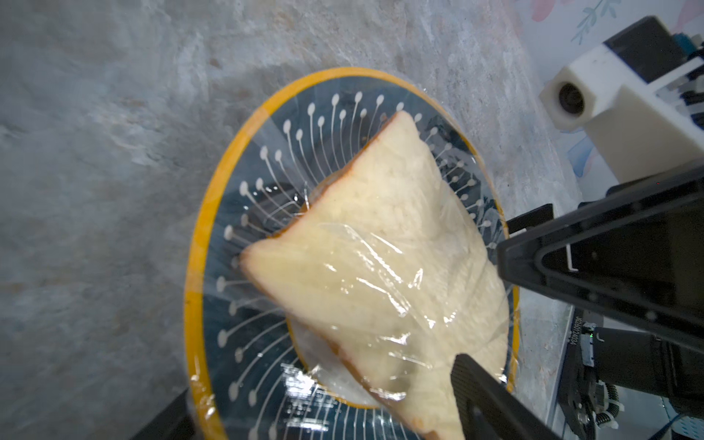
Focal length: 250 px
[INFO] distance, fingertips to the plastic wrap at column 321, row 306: 2.6 cm
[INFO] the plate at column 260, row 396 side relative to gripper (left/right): left
